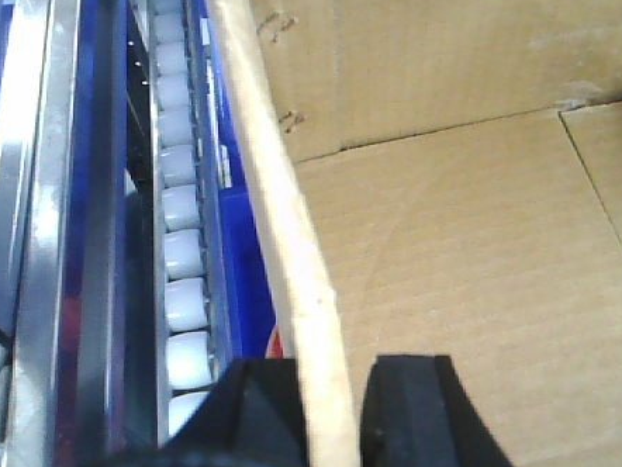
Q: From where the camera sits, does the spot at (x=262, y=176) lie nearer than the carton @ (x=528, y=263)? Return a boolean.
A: True
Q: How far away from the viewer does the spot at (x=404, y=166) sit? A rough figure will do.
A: ~34 centimetres.
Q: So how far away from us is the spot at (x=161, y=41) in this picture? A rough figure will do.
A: ~53 centimetres.
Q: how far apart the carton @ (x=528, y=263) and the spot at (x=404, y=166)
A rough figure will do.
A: ~8 centimetres.
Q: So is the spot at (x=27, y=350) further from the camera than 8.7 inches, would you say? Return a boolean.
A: True
